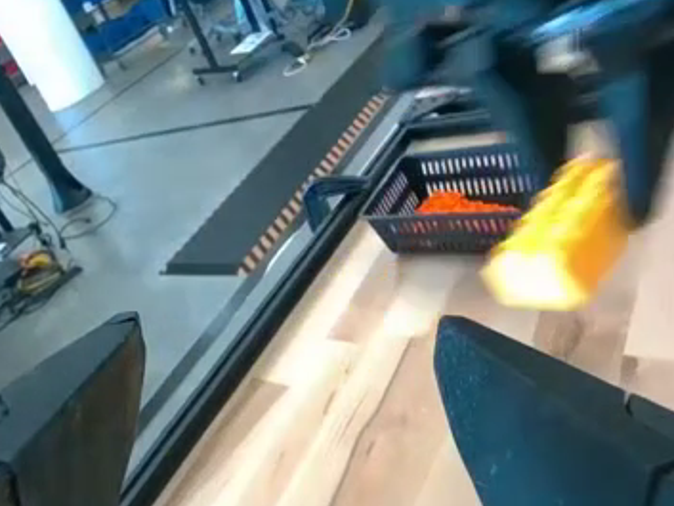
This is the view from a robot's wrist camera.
Report the depth value at point <436, 428>.
[A] 739 mm
[B] 245 mm
[C] 426 mm
[C]
Report the depth value at point <10, 262>.
[A] 2984 mm
[B] 5275 mm
[A]
Report the depth value at point <621, 350>.
[A] 101 mm
[B] 265 mm
[C] 163 mm
[D] 431 mm
[D]
Report the depth value at point <142, 497>.
[A] 301 mm
[B] 443 mm
[B]
Report the depth value at point <575, 249>.
[A] 350 mm
[B] 242 mm
[B]
Report the depth value at point <58, 21>.
[A] 5152 mm
[B] 10873 mm
[A]
